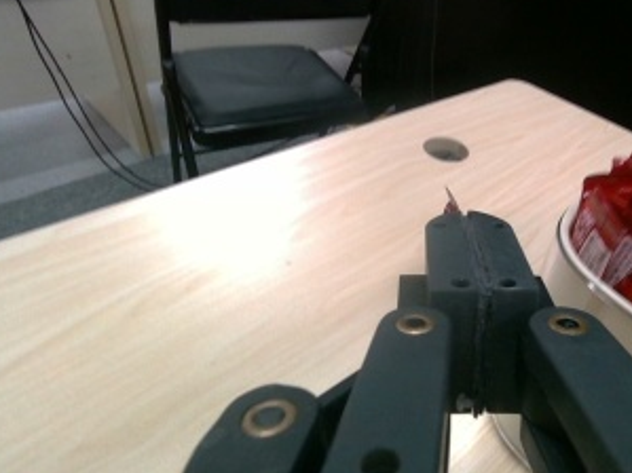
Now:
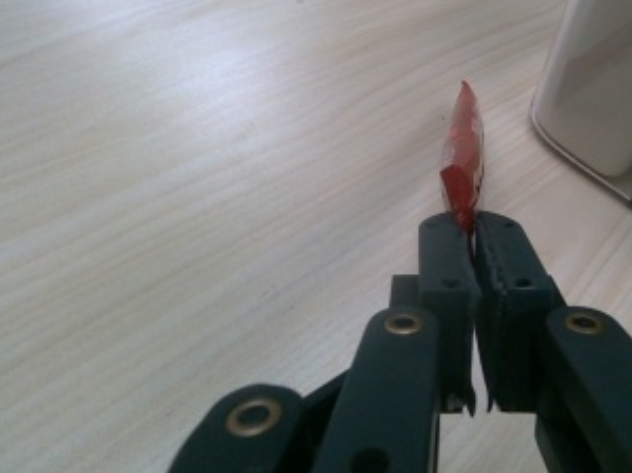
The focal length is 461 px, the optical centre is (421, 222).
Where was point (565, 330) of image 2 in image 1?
on the gripper
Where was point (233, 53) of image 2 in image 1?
[221, 335]
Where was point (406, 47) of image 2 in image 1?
[381, 316]
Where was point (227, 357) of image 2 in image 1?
out of view
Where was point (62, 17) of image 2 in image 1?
[72, 299]
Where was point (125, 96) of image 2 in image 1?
[116, 398]
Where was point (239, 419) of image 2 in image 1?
on the gripper
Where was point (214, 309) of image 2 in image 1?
out of view
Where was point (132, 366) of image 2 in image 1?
out of view
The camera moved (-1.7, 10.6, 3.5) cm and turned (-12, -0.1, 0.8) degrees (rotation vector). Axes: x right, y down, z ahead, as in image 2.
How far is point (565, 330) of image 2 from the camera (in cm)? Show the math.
Match in image 1: it moves with the camera, so can't triangulate
Depth by eye ≈ 6.9 cm
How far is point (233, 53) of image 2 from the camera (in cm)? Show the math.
Match in image 1: (221, 335)
Lens distortion: small
Corrected for the turn = (221, 335) rotated by (12, 0.1, -0.8) degrees = (229, 239)
Shift in y = 239 − 53 = 186 px
Pixels from centre = 239 − 222 = 17 px
Depth = (focal length × move down − pixels from centre × move ahead) / shift = (461 × 10.6 − 17 × 3.5) / 186 = (4886.6 − 59.5) / 186 = 4827.1 / 186 = 26.0 cm
